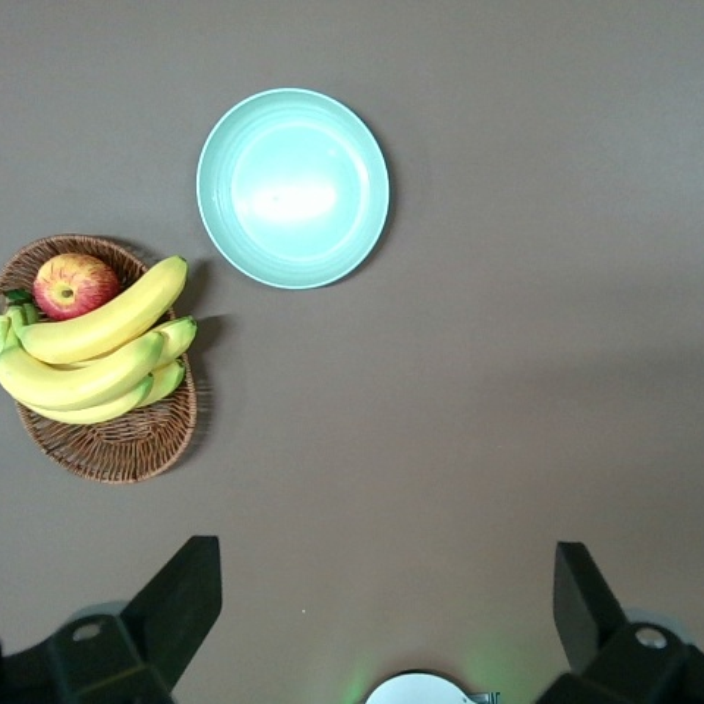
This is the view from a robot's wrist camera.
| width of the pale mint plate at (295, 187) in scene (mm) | 198 |
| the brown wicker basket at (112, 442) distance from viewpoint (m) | 0.66 |
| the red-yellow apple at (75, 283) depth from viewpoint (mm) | 560 |
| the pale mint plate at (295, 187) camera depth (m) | 0.60 |
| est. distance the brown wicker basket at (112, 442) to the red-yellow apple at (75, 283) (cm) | 20 |
